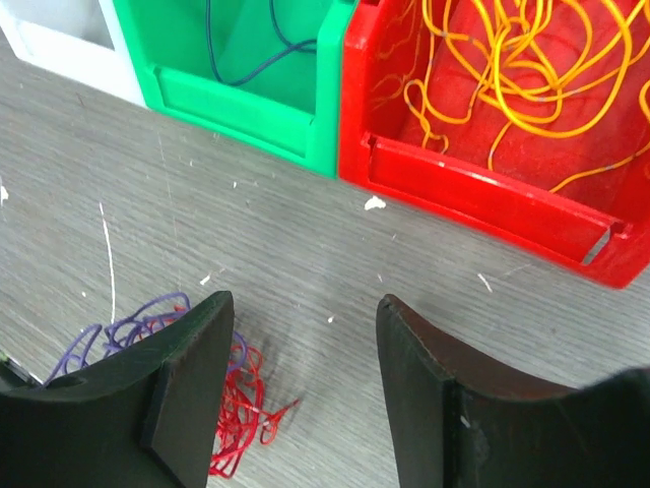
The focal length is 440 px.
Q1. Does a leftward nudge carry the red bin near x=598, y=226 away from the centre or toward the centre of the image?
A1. Toward the centre

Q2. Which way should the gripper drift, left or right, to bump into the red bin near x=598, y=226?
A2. Right

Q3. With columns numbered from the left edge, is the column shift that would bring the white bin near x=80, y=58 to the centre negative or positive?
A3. Positive

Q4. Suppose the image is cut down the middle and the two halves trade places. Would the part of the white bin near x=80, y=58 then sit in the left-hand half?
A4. No

